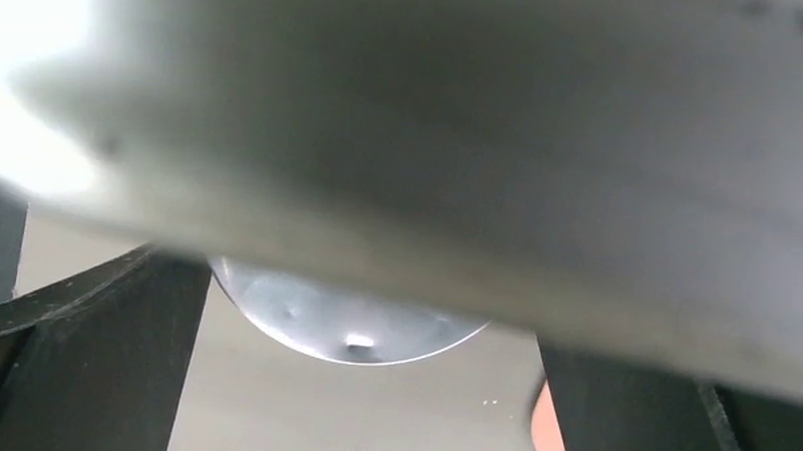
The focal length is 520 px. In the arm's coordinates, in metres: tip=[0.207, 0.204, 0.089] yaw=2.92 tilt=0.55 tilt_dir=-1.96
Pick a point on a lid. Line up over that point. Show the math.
Lid: at (349, 326)
Spot straight below the gripper: (347, 151)
Offset right in the image ≈ -0.005 m
Offset up in the image ≈ -0.012 m
Image right, in the arm's axes = (cos(yaw), sin(yaw)) = (cos(2.92), sin(2.92)) = (-0.976, 0.220)
Image up, in the arm's axes = (-sin(yaw), cos(yaw)) = (-0.220, -0.976)
Move = offset right × image right + offset up × image up = -0.005 × (-0.976, 0.220) + (-0.012) × (-0.220, -0.976) = (0.008, 0.011) m
Target = tip + move = (0.207, 0.204) + (0.008, 0.011) = (0.215, 0.215) m
Length of the move = √(0.008² + 0.011²) = 0.014 m
Lined up before the move (within 0.02 m)? 0.014 < 0.02, so yes
